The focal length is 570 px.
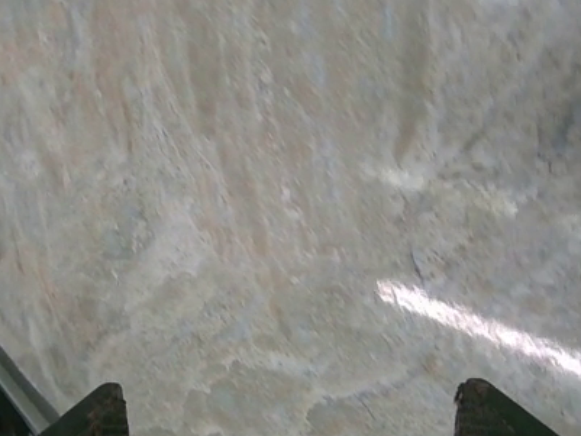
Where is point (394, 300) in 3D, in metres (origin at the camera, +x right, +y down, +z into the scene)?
(0.027, 0.021, 0.146)

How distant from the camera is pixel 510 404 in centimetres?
8.2

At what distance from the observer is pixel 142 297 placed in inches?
9.83

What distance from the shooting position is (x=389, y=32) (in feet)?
0.424

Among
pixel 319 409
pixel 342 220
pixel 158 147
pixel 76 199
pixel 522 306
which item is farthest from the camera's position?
pixel 76 199

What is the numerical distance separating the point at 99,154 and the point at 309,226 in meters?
0.129

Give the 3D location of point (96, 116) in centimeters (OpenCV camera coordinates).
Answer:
(-8.4, -4.4, 24.5)

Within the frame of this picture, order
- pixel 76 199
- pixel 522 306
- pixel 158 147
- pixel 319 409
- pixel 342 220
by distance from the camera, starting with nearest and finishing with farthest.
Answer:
pixel 522 306 < pixel 342 220 < pixel 319 409 < pixel 158 147 < pixel 76 199

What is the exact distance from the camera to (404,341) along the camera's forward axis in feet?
0.482

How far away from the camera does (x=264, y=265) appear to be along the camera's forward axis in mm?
182

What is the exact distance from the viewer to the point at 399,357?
150mm

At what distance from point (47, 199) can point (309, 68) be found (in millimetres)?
213

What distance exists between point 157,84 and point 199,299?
0.265 ft

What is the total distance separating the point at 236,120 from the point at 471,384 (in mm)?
112

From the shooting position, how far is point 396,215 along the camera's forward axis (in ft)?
0.459

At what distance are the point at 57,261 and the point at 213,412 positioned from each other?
0.146m

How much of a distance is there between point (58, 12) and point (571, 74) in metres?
0.223

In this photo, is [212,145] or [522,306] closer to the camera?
[522,306]

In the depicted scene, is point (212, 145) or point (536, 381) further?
point (212, 145)

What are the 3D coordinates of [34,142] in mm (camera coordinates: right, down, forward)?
(-140, -41, 306)

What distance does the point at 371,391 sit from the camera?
0.160 m

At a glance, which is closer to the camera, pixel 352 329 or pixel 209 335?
pixel 352 329

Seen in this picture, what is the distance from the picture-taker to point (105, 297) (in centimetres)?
28.1
